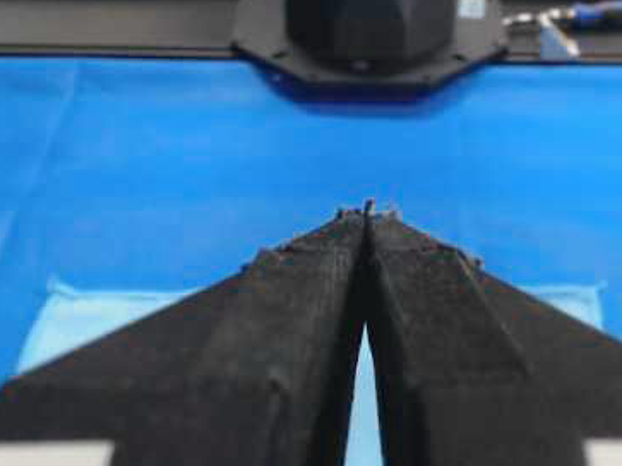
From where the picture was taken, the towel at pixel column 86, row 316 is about 14.0 cm away.
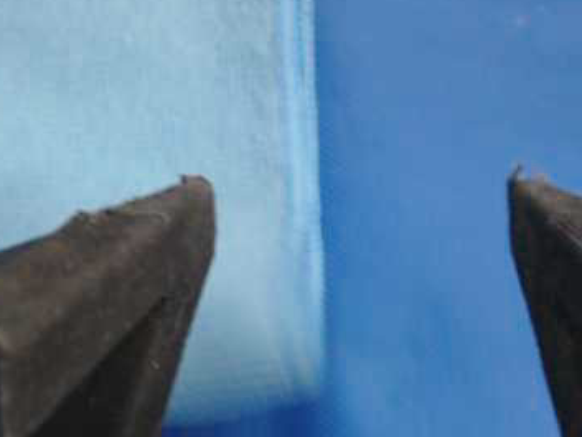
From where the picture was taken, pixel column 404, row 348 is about 22.2 cm away.
